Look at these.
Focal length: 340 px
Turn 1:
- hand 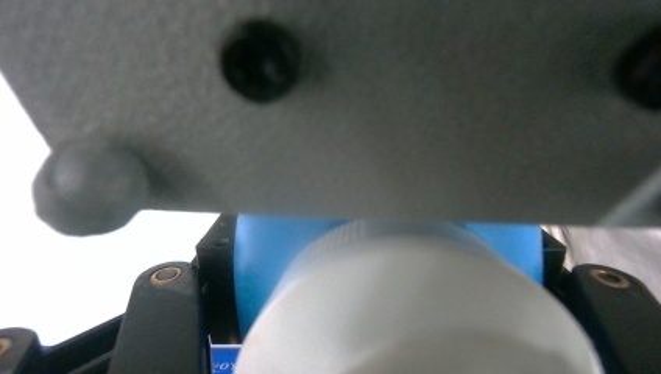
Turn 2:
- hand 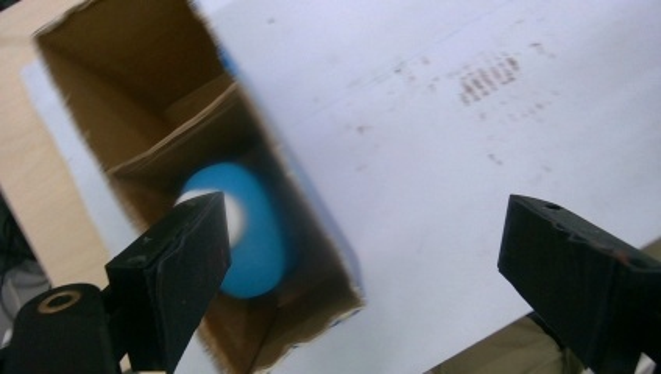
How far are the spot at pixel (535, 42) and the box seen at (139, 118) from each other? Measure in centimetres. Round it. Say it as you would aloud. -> Forty-one centimetres.
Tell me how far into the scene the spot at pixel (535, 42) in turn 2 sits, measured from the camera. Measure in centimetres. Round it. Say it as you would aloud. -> Thirty-seven centimetres.
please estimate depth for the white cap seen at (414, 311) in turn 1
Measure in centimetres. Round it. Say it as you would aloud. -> Six centimetres.
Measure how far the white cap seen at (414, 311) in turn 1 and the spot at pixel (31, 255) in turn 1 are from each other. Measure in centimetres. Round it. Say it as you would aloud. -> Forty centimetres.
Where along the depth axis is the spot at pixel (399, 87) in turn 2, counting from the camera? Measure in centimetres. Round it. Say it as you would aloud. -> Thirty-seven centimetres.
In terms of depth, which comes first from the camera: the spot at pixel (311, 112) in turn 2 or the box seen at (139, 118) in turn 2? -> The box seen at (139, 118) in turn 2.
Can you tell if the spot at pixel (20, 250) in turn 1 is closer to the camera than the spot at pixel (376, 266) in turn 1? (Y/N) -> N.
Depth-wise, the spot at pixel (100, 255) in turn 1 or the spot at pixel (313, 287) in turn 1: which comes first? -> The spot at pixel (313, 287) in turn 1.
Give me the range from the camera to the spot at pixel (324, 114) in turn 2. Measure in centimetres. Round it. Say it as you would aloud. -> Thirty-seven centimetres.
